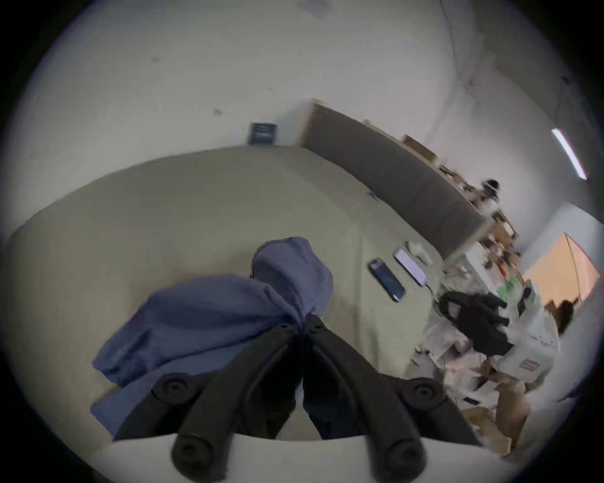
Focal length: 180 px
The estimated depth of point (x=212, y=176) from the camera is 56.9 cm.
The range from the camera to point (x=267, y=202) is 55.7 cm.
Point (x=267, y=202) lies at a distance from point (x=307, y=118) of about 80.2 cm.
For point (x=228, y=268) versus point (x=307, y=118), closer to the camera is point (x=228, y=268).
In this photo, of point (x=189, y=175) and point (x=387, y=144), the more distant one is point (x=387, y=144).
